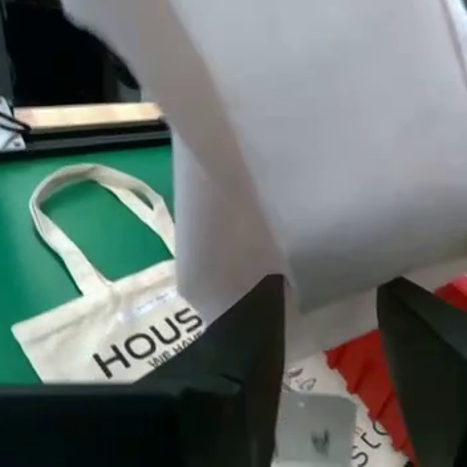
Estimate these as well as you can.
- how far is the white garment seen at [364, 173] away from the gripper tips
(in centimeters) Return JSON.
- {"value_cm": 3.4}
